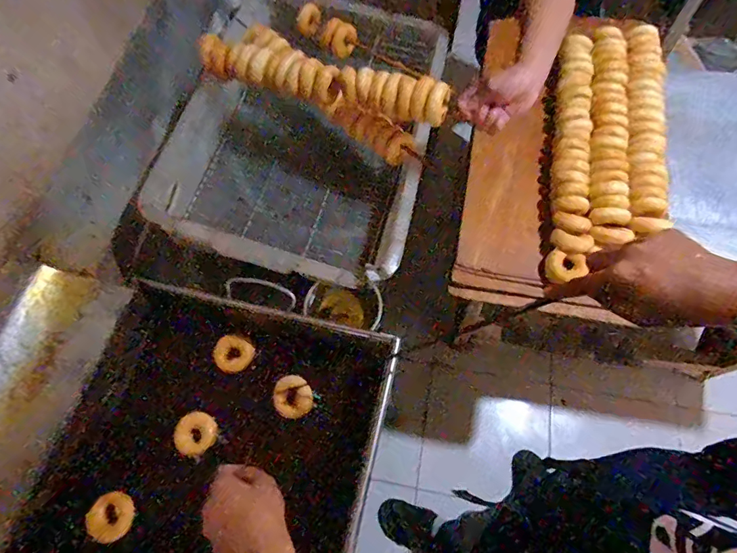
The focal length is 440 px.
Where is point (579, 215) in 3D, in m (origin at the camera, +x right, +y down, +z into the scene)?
(0.387, -0.111, 0.815)

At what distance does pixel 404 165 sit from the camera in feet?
2.792

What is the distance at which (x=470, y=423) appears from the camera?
1.365 m

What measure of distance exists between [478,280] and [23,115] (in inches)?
31.86

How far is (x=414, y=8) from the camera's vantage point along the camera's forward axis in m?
0.986

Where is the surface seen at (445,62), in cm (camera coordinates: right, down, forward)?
(18.1, -50.1, 104.1)

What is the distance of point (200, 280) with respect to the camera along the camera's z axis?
0.778 m

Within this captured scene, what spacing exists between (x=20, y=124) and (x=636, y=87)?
1.121m

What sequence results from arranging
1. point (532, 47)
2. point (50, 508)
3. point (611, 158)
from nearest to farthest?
point (50, 508)
point (611, 158)
point (532, 47)

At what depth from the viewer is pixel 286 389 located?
2.435 ft

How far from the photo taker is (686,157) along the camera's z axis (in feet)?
2.914

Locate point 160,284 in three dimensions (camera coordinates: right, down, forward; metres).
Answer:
(-0.359, 0.014, 0.767)

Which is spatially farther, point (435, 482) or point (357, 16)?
point (435, 482)

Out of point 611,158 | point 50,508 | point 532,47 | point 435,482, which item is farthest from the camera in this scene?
point 435,482

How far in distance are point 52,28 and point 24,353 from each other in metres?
0.518

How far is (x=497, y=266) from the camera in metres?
0.846

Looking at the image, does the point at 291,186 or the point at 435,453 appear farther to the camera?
the point at 435,453

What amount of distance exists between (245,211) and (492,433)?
38.48 inches

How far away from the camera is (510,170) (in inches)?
36.26

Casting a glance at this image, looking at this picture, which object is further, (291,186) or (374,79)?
(291,186)

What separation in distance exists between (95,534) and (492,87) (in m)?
1.176

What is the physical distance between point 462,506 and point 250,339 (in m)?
0.899

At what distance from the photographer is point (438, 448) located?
1.353 m
